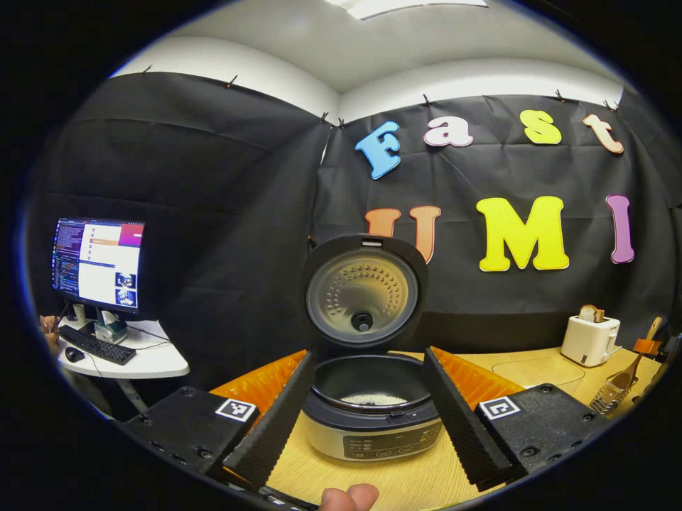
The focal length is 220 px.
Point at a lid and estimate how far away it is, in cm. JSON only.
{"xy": [363, 292], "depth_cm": 35.8}
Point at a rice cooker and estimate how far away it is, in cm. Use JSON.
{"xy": [374, 419], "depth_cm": 17.1}
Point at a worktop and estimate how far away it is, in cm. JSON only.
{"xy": [537, 369], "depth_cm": 44.4}
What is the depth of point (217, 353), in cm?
65.6
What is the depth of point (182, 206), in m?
0.57
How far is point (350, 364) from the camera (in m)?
0.35
